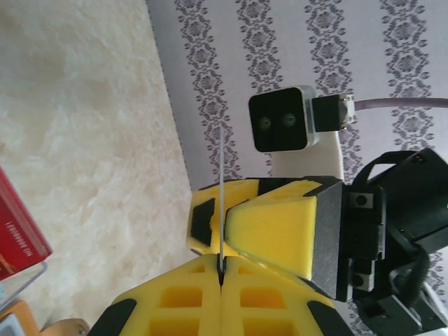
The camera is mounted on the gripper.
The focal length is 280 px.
the red card located at x=17, y=224 distance (gripper tips) - 153 mm.
